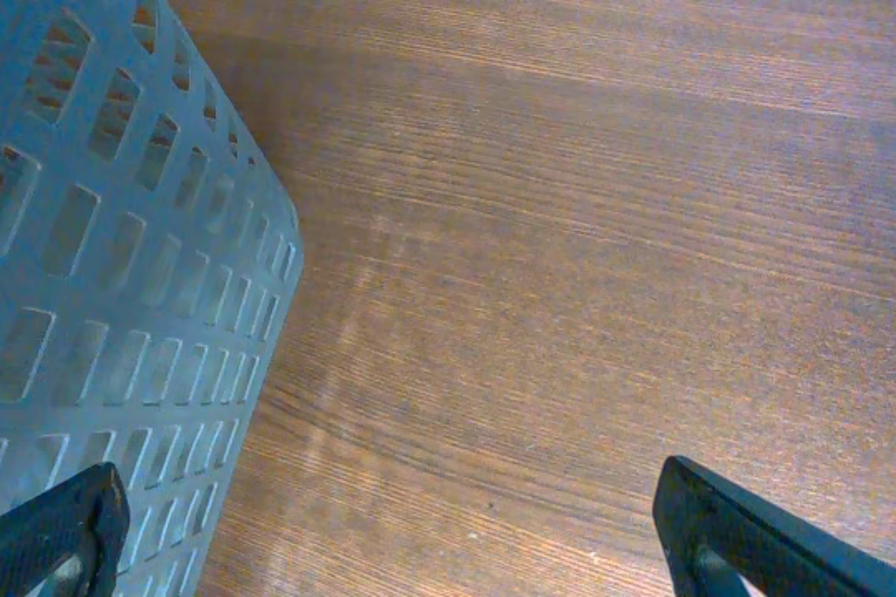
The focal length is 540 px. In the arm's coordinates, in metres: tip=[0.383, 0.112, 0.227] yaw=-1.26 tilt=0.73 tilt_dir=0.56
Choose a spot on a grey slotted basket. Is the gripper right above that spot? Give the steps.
Grey slotted basket: at (82, 262)
Where the gripper would land: (481, 452)
Offset right in the image: about -0.102 m
Offset up in the image: about 0.058 m
Image right, in the arm's axes = (cos(yaw), sin(yaw)) = (cos(-1.26), sin(-1.26)) = (0.306, -0.952)
Image up, in the arm's axes = (-sin(yaw), cos(yaw)) = (0.952, 0.306)
Move = offset right * image right + offset up * image up = -0.102 * (0.306, -0.952) + 0.058 * (0.952, 0.306) = (0.024, 0.115) m
Goal = tip + move = (0.383, 0.112) + (0.024, 0.115) = (0.407, 0.227) m
Distance to move = sqrt(0.024^2 + 0.115^2) = 0.117 m
Lined up (within 0.02 m)? 0.117 >= 0.02, so no
